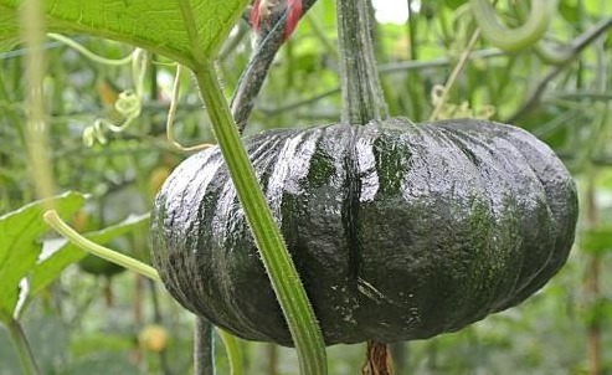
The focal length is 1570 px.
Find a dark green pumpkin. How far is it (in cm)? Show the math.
Position in the image: (371, 227)
Edges: (155, 246), (576, 212)
Size in pixels = sqrt((576 - 155)^2 + (246 - 212)^2) = 422 px
Real size: about 19.5 cm
Depth = focal length * real size / size in pixels = 1570 * 19.5 / 422 = 72.5 cm
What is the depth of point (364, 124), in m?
0.76
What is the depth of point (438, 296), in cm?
71.3
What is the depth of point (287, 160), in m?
0.74
